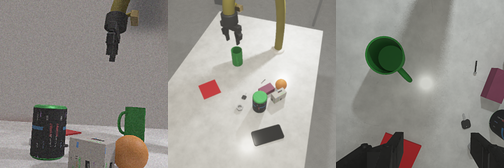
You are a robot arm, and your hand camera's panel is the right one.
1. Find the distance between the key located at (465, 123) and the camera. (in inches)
16.4 inches
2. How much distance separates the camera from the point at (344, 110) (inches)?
15.3 inches
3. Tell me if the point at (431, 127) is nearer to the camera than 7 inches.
no
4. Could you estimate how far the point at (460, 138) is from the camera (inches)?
16.7 inches
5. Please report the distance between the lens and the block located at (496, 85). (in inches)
15.0 inches
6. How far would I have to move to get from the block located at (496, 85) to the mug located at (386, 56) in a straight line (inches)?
11.2 inches
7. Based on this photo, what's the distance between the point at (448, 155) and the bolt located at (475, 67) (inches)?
10.1 inches
